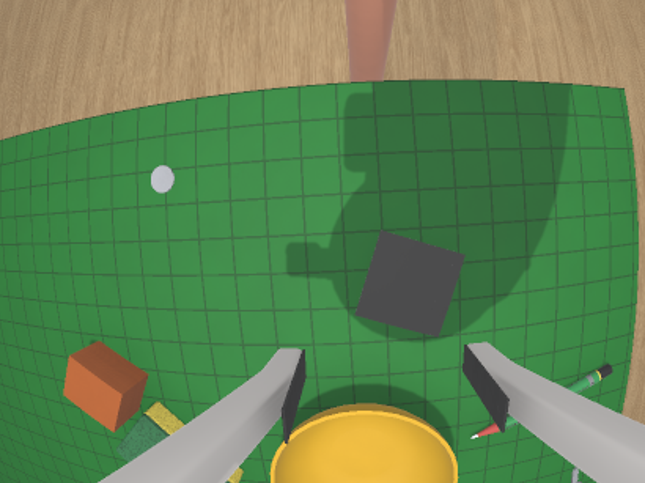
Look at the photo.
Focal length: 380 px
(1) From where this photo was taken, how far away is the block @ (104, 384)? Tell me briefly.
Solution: Maybe 25.7 centimetres.
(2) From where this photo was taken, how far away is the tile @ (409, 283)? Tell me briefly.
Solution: Maybe 26.9 centimetres.
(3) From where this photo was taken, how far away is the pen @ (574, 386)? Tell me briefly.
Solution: Maybe 25.7 centimetres.
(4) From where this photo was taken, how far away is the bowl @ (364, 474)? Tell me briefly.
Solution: Maybe 28.4 centimetres.
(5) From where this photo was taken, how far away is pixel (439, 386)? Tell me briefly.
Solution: Maybe 27.6 centimetres.
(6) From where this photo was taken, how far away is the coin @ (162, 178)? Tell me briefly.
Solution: Maybe 28.1 centimetres.
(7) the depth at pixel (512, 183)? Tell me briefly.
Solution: Roughly 25.8 centimetres from the viewpoint.
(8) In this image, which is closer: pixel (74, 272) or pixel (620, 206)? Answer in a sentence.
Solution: I'd say pixel (620, 206).
